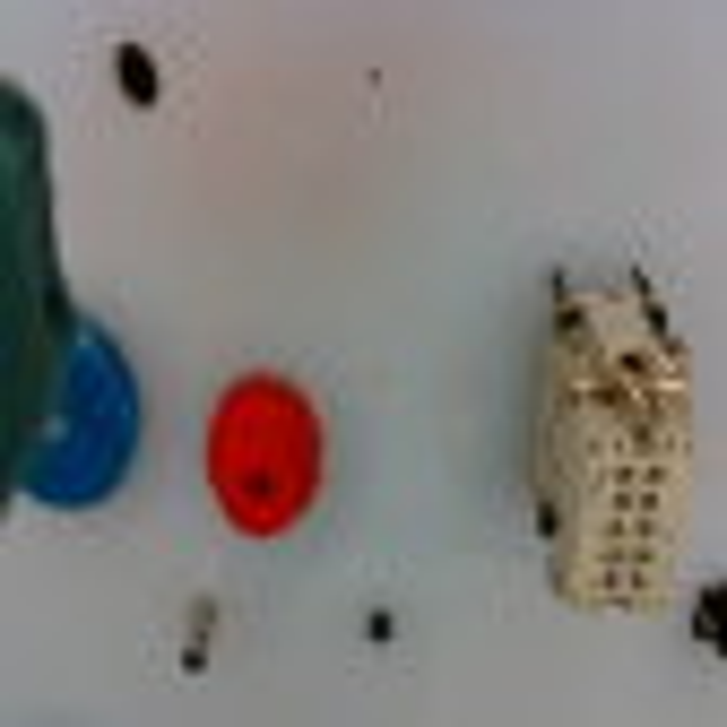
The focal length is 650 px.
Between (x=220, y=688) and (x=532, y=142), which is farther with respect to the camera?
(x=220, y=688)

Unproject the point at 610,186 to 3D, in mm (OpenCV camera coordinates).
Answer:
(127, -94, 317)

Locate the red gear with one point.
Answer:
[263, 445]

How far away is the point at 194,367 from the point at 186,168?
0.112m

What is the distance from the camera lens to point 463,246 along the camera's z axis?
334 millimetres

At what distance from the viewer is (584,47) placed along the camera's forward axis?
0.296 meters

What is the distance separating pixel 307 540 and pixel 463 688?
15.3 centimetres

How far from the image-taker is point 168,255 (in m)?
0.346

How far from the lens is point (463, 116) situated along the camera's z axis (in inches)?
12.31

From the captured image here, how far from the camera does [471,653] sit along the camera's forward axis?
40.1 centimetres

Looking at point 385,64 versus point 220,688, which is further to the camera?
point 220,688

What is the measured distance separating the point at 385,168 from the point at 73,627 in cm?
38.6

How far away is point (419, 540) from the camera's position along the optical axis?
0.387 meters

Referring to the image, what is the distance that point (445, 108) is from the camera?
1.023 ft

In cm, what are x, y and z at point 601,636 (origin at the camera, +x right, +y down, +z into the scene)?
(15.3, 17.6, 38.8)

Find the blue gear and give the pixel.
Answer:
(82,419)

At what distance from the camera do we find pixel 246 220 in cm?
33.7

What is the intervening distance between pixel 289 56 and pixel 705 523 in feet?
1.172
